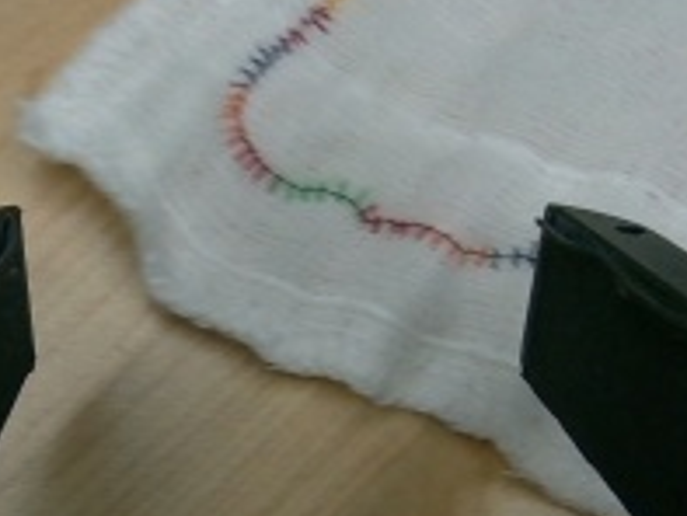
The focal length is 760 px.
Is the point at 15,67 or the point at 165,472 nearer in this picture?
the point at 165,472

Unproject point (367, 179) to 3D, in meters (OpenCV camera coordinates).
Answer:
(0.004, -0.014, 0.135)

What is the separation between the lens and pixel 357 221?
131mm

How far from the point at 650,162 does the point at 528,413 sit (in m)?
0.05

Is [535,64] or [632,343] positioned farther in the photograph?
[535,64]

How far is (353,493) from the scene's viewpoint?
111mm

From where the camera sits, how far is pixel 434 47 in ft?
0.49

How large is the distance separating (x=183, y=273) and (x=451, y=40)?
0.07 metres

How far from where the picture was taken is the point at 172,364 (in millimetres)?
115

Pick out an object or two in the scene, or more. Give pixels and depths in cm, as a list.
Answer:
- cloth (622, 67): 15.4 cm

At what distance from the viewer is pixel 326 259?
127 millimetres

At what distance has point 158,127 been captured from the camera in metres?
0.14

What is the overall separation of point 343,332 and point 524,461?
33 mm

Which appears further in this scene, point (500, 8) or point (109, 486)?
point (500, 8)

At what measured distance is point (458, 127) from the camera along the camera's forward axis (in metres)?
0.14

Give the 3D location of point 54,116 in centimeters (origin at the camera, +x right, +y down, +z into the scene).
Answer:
(-5.3, -2.6, 13.3)

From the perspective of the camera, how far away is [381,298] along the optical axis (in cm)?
12.5

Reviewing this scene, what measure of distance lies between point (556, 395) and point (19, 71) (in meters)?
0.11
